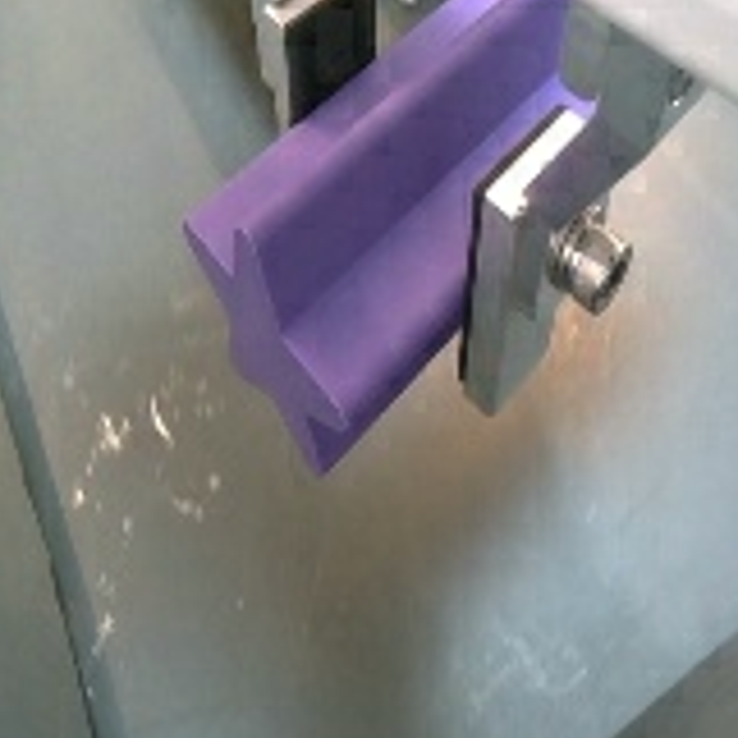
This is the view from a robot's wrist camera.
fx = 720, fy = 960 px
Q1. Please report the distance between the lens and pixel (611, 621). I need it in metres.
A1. 0.196 metres

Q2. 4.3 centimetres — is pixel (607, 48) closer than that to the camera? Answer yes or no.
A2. no

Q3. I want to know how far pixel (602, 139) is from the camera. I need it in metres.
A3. 0.109 metres

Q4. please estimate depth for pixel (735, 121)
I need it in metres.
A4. 0.292 metres

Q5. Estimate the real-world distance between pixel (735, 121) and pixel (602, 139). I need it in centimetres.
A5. 22.1 centimetres

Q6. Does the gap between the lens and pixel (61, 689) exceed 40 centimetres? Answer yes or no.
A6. no

